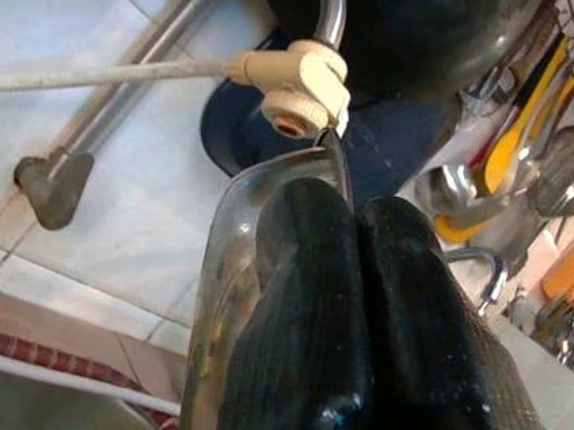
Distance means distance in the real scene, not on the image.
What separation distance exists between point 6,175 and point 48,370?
159mm

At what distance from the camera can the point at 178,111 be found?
502mm

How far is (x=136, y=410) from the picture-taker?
0.500m

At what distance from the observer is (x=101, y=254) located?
0.530 m

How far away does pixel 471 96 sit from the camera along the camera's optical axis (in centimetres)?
62.6

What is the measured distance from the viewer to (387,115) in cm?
57.1

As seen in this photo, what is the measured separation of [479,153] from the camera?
70.6 centimetres

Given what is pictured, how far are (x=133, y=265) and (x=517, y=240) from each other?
641 mm

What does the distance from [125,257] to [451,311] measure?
20.27 inches

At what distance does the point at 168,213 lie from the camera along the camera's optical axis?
1.811ft

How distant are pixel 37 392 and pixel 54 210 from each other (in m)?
0.151

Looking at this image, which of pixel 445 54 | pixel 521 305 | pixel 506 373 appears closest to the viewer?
pixel 506 373

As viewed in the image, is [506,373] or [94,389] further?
[94,389]

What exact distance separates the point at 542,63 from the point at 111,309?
0.596m

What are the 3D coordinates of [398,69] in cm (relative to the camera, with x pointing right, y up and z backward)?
(9.4, 12.2, -45.1)

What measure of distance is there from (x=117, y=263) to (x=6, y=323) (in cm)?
11.7

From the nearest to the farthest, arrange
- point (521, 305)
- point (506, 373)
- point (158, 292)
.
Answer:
point (506, 373), point (158, 292), point (521, 305)

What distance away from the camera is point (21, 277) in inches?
19.41

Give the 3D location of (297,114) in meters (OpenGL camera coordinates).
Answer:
(0.007, 0.060, -0.326)

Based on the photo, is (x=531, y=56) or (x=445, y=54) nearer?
(x=445, y=54)

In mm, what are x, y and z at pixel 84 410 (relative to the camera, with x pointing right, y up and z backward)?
(-172, -166, -477)

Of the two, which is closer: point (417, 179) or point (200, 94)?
point (200, 94)

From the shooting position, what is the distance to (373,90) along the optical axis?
48.4 centimetres
